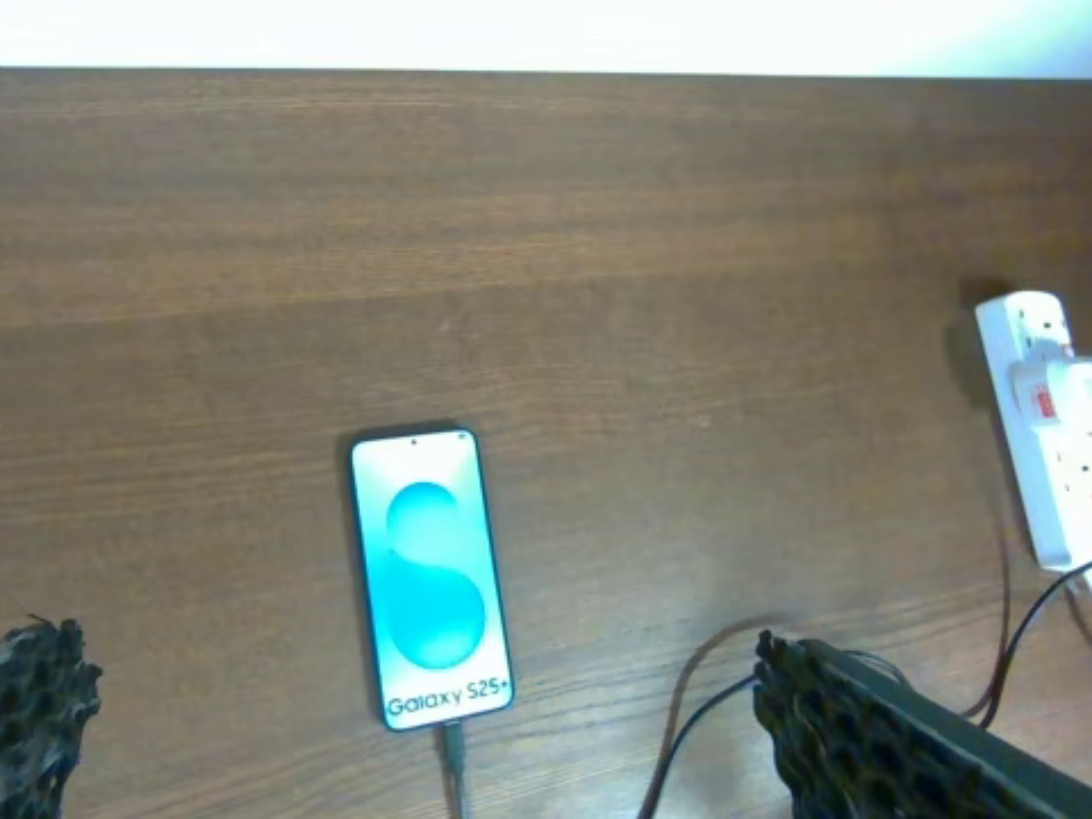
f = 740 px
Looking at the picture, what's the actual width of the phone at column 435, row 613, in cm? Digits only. 7.3
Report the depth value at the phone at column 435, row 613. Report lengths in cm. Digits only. 40.7
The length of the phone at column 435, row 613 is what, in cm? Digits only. 15.7
